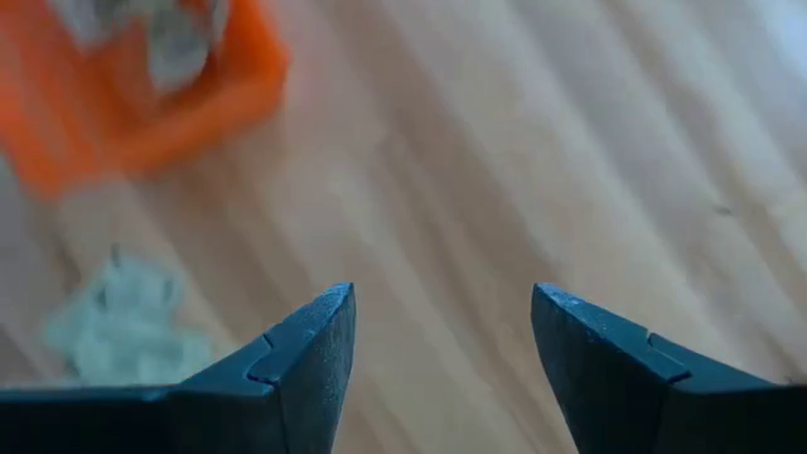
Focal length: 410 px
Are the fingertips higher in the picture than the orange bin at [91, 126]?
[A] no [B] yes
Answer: [A] no
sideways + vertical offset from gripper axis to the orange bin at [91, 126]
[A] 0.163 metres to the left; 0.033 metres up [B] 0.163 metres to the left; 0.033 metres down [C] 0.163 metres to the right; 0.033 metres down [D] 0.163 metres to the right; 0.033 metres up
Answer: [A] 0.163 metres to the left; 0.033 metres up
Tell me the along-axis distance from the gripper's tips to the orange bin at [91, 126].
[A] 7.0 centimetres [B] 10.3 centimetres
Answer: [B] 10.3 centimetres
